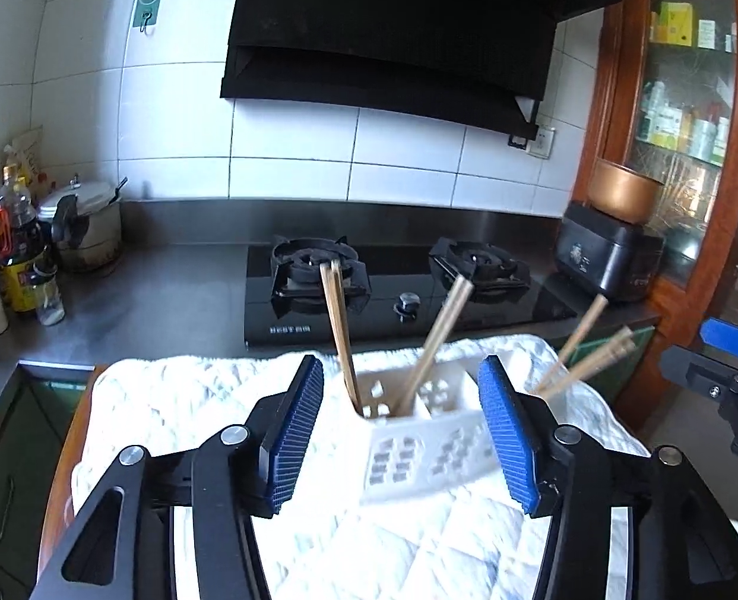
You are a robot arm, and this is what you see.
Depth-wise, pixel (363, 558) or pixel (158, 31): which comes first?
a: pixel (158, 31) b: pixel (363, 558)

b

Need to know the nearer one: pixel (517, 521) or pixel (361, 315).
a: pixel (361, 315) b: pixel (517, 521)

b

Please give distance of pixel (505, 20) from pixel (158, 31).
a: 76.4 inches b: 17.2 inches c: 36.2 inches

c

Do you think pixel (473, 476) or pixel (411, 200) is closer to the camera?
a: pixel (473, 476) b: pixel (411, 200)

a

